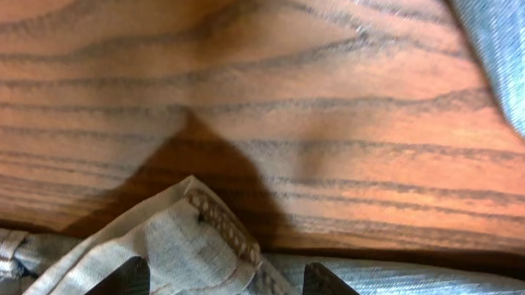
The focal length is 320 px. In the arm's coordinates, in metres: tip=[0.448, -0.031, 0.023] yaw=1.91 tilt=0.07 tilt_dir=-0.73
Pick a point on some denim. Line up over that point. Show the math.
Denim: pixel (499, 6)
Going straight down, the gripper lands at: (225, 274)
Error right in the picture ≈ 0.065 m
Error up in the picture ≈ 0.073 m
Picture right, in the arm's axes = (cos(yaw), sin(yaw)) = (cos(1.91), sin(1.91)) = (-0.333, 0.943)
Picture up, in the arm's axes = (-sin(yaw), cos(yaw)) = (-0.943, -0.333)
Move = error right × picture right + error up × picture up = 0.065 × (-0.333, 0.943) + 0.073 × (-0.943, -0.333) = (-0.090, 0.037) m
Goal = tip + move = (0.448, -0.031) + (-0.090, 0.037) = (0.358, 0.006) m
Distance to move = √((-0.090)² + 0.037²) = 0.097 m
Lined up already (within 0.02 m)? 0.097 ≥ 0.02, so no
